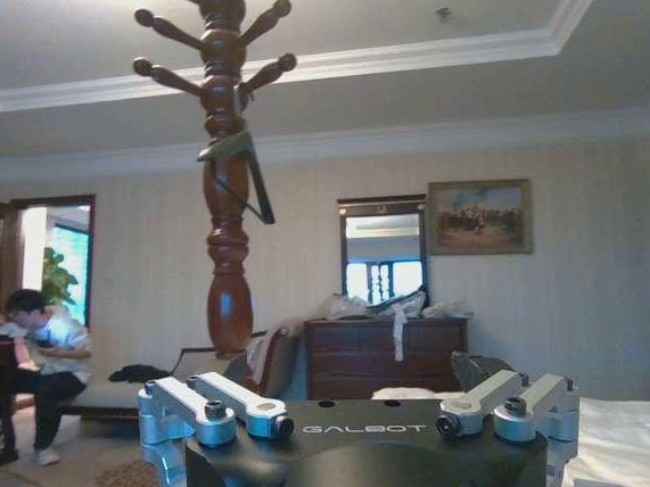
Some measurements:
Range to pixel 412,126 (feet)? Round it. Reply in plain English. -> Its depth is about 13 feet.
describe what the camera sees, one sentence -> A room seen over a black and silver gripper marked GALBOT, with a wooden coat stand up close, a dresser with a mirror at the back wall, and a person sitting on the left.
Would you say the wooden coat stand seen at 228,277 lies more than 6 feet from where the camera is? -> No.
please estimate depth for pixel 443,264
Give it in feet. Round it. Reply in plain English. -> Depth: 12 feet.
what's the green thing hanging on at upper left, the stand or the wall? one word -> Stand
